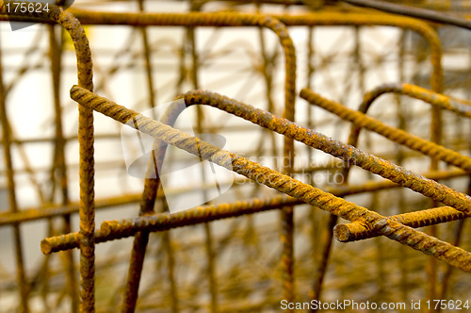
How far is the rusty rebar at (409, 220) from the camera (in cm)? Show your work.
Edge pixels: (334, 234), (462, 213)
Physical size ~ 16.0 cm
Size in the image = sqrt((462 - 334)**2 + (234 - 213)**2) = 130 px
Focal length ~ 430 px
Depth = focal length * physical size / size in the image = 430 * 16.0 / 130 = 52.9 cm
